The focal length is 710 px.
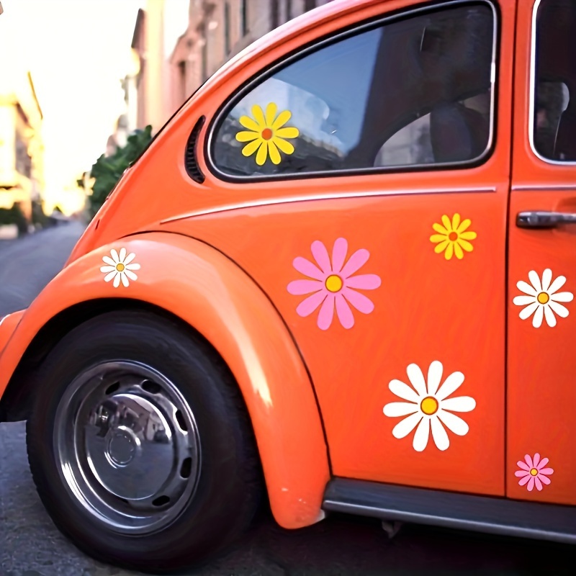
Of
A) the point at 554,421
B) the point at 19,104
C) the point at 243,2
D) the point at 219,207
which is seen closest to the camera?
the point at 554,421

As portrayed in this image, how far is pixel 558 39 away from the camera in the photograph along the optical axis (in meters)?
2.04

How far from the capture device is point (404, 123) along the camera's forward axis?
85.5 inches

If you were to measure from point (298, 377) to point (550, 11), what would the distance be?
1.29 m

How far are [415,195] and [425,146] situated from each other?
0.56 ft

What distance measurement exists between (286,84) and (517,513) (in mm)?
1486

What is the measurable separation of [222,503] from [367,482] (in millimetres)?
456

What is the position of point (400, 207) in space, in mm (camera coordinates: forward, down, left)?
(2092, -238, -331)

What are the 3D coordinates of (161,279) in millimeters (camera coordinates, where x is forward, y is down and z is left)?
(2254, -28, 400)

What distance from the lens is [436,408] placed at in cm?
206

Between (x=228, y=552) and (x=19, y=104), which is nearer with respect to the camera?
(x=228, y=552)

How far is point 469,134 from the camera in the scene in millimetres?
2094

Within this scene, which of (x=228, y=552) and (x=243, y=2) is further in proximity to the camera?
(x=243, y=2)

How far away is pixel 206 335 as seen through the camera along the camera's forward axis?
2.19 m

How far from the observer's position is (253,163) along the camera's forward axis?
2352mm

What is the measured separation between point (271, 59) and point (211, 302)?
839mm

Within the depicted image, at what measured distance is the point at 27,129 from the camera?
5609 centimetres

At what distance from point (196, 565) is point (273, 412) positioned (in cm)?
61

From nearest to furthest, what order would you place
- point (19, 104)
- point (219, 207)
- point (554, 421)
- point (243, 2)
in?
point (554, 421) < point (219, 207) < point (243, 2) < point (19, 104)

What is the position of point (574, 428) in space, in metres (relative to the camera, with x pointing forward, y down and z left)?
(1.96, 0.39, -0.79)

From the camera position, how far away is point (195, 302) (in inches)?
86.6

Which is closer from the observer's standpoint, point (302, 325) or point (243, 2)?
point (302, 325)

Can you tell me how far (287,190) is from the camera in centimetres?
226
